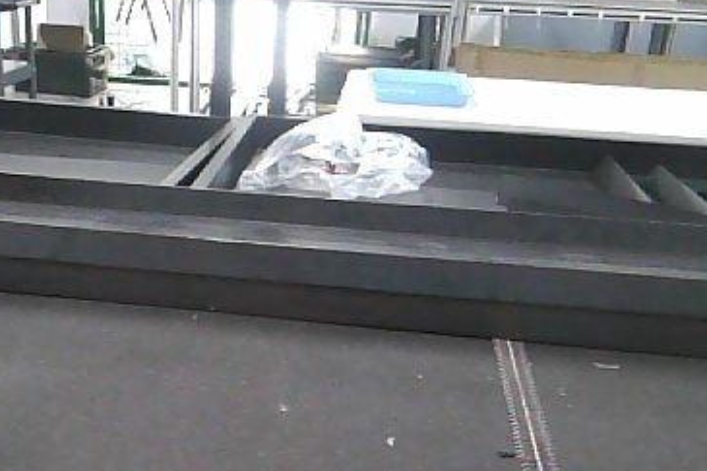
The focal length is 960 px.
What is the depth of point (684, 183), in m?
1.814
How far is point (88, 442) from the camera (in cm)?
72.7
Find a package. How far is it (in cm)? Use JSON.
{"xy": [328, 156], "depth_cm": 163.1}
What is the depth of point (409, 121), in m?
2.017
